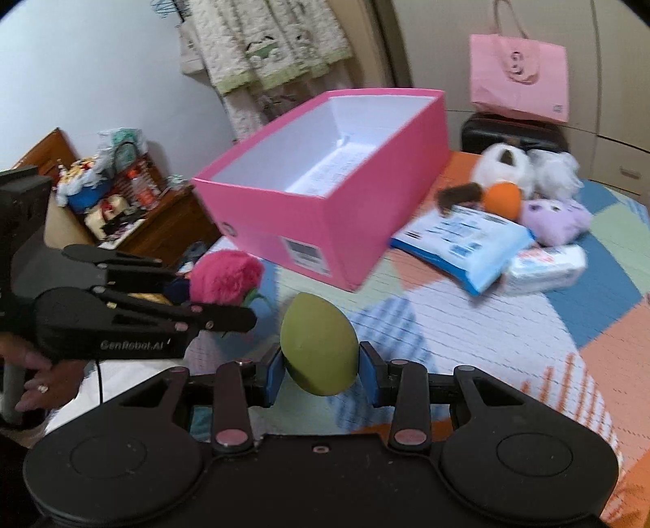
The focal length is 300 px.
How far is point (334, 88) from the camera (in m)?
1.113
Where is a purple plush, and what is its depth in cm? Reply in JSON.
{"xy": [556, 222], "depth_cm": 21.1}
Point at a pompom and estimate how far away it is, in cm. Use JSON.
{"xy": [224, 275], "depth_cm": 19.3}
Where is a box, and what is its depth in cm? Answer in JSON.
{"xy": [346, 202], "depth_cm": 23.1}
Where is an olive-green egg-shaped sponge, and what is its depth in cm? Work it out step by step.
Position in the image: (319, 341)
Edge pixels: (280, 344), (358, 344)
Size in pixels = 358 − 280 = 78 px
Real size ≈ 3.5 cm
Depth = focal length × real size ÷ size in pixels = 300 × 3.5 ÷ 78 = 13.5 cm
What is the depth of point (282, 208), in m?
0.244
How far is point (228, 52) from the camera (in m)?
0.717
